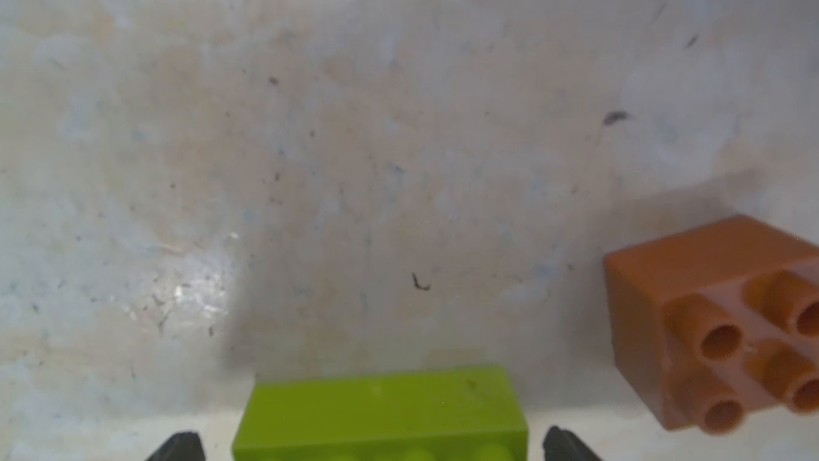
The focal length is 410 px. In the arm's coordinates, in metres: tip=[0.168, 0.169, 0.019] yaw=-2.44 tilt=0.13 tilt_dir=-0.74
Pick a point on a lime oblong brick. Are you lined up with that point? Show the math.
Lime oblong brick: pixel (380, 452)
Going straight down, the gripper lands at: (378, 441)
Gap right in the picture ≈ 0.000 m
Gap up in the picture ≈ 0.005 m, ignoring height (the point only appears below the landing spot because of the viewpoint)
Picture right, in the arm's axes = (cos(yaw), sin(yaw)) = (cos(-2.44), sin(-2.44)) = (-0.764, -0.645)
Picture up, in the arm's axes = (-sin(yaw), cos(yaw)) = (0.645, -0.764)
Move = gap right · picture right + gap up · picture up = 0.000 · (-0.764, -0.645) + 0.005 · (0.645, -0.764) = (0.003, -0.004) m
Target = tip + move = (0.168, 0.169) + (0.003, -0.004) = (0.171, 0.165) m
Distance to move = √(0.003² + (-0.004)²) = 0.005 m
Lined up (within 0.02 m)? 0.005 < 0.02, so yes
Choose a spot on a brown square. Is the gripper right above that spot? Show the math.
Brown square: pixel (715, 312)
Going straight down, the gripper lands at: (378, 441)
Gap right in the picture ≈ 0.061 m
Gap up in the picture ≈ 0.037 m
Picture right, in the arm's axes = (cos(yaw), sin(yaw)) = (cos(-2.44), sin(-2.44)) = (-0.764, -0.645)
Picture up, in the arm's axes = (-sin(yaw), cos(yaw)) = (0.645, -0.764)
Move = gap right · picture right + gap up · picture up = 0.061 · (-0.764, -0.645) + 0.037 · (0.645, -0.764) = (-0.023, -0.068) m
Target = tip + move = (0.168, 0.169) + (-0.023, -0.068) = (0.145, 0.101) m
Distance to move = √((-0.023)² + (-0.068)²) = 0.072 m
Lined up (within 0.02 m)? 0.072 ≥ 0.02, so no
